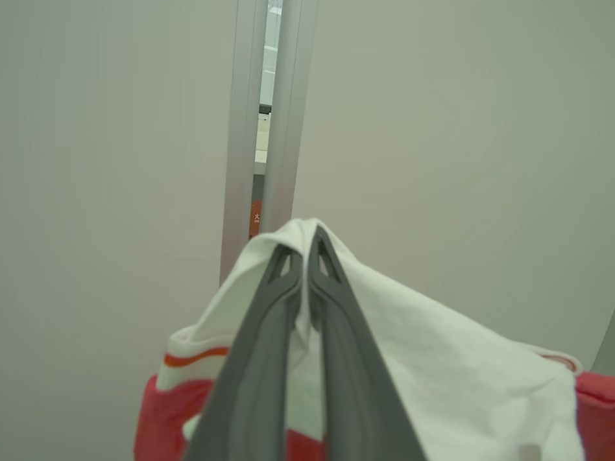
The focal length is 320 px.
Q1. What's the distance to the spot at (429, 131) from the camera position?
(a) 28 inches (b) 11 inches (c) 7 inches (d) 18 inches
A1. (d)

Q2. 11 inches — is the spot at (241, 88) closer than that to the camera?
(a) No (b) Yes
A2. (a)

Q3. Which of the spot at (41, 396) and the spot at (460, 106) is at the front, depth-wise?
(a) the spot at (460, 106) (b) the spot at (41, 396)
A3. (b)

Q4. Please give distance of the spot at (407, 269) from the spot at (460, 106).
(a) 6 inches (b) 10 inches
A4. (b)

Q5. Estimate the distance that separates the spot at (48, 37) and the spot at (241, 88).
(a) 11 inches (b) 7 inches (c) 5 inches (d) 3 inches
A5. (b)

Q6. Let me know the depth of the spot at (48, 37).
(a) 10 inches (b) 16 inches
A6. (a)

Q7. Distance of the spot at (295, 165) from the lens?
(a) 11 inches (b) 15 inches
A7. (b)

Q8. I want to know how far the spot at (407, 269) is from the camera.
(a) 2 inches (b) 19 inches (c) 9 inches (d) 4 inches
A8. (b)

